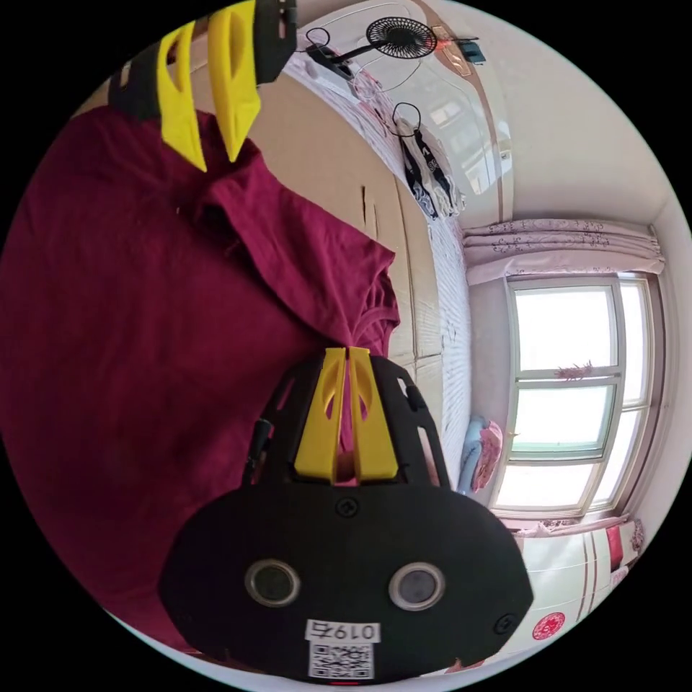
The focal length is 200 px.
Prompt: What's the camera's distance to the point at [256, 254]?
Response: 0.146 metres

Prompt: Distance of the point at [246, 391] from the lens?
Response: 0.146 metres

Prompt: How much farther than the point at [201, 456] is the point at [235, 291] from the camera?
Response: 0.029 metres

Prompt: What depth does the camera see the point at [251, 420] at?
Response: 0.146 metres

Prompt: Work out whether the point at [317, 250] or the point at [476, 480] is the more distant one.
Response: the point at [476, 480]

